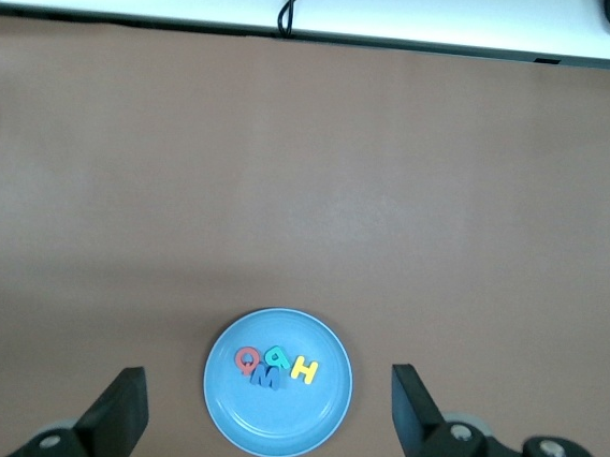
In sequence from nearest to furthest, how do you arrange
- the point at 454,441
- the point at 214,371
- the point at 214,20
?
the point at 454,441 < the point at 214,371 < the point at 214,20

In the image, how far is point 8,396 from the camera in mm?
561

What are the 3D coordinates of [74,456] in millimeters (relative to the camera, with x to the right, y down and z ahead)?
(-54, 54, 97)

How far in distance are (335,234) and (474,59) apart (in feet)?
1.085

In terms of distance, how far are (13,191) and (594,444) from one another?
2.925 feet

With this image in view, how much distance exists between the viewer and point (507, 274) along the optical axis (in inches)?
23.55

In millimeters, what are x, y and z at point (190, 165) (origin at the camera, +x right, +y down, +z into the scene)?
(-162, -89, 583)

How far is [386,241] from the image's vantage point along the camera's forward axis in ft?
1.940

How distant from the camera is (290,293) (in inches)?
22.94

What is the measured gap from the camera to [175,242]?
22.77 inches

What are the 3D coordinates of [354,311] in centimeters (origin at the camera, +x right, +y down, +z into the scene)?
(7.0, 11.6, 58.6)

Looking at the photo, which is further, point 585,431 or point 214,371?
point 585,431

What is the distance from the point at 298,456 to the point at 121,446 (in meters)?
0.516

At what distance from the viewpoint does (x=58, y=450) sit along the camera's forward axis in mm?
99

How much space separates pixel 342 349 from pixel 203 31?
49.9 centimetres

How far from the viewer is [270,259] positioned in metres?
0.583

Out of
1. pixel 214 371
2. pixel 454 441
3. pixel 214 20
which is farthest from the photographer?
pixel 214 20

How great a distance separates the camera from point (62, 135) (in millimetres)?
576

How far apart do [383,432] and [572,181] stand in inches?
17.79

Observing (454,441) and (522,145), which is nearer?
(454,441)

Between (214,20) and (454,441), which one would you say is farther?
(214,20)

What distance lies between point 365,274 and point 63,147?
18.21 inches

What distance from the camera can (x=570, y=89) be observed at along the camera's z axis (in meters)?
0.612
